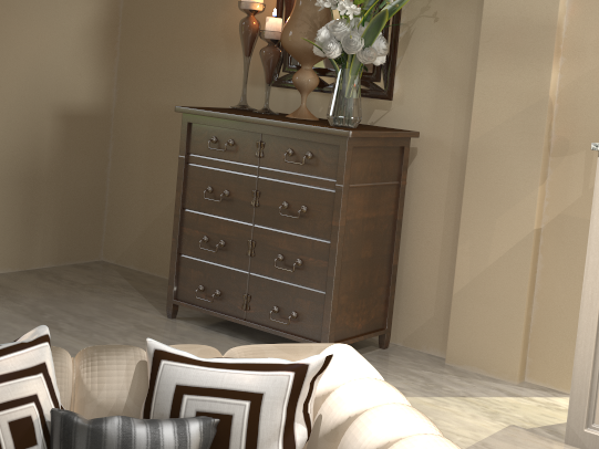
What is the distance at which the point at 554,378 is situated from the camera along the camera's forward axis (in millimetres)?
3311

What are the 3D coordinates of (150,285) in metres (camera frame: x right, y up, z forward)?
(-0.64, -0.26, 4.32)

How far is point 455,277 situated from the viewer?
3.46 m

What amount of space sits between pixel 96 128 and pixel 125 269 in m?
0.66

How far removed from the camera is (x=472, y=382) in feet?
10.9

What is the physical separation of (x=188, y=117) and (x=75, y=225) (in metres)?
1.15

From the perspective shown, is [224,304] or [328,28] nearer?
[328,28]

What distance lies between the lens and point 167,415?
140 cm

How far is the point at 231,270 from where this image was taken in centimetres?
361

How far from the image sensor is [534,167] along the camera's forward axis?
10.6 ft

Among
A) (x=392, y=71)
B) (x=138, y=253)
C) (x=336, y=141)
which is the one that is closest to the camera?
(x=336, y=141)

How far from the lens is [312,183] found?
3.35 meters

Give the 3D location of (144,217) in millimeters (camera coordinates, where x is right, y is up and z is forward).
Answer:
(-701, 36, 4540)

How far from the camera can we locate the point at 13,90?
13.8ft

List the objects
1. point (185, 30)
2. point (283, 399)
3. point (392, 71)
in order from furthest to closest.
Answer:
point (185, 30)
point (392, 71)
point (283, 399)

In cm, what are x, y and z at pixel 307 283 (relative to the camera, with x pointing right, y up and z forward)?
(3, -20, 339)

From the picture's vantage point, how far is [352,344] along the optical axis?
3.67 m

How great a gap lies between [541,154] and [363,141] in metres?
0.60

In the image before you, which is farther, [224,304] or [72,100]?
[72,100]

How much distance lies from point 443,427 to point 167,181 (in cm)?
200

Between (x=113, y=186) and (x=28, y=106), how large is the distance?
586 mm

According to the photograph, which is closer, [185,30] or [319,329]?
[319,329]

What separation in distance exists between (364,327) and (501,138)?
83 cm
